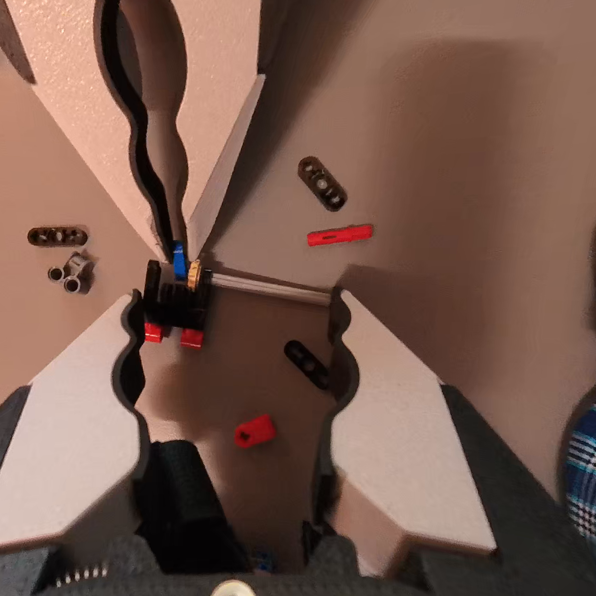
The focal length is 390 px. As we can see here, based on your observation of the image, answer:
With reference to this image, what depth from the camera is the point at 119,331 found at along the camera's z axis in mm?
101

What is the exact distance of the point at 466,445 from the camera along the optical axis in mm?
79

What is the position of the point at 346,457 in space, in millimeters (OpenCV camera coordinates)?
(8, 30, 73)

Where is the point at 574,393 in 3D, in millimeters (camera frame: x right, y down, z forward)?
(98, 36, 159)

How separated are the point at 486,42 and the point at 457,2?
0.061 ft

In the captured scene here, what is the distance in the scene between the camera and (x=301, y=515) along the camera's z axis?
147 mm

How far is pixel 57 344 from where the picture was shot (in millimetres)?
147

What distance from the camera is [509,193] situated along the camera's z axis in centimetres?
16.5

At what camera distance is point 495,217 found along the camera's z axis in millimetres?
163

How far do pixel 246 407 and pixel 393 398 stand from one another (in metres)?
0.077

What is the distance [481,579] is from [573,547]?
0.017m

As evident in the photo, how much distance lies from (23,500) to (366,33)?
187 millimetres

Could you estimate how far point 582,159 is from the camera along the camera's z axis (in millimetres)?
167

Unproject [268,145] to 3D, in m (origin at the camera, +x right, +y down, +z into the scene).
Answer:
(-0.014, -0.059, 0.161)

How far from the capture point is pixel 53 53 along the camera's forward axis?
0.095 metres

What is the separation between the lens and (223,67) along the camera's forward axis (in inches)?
4.12
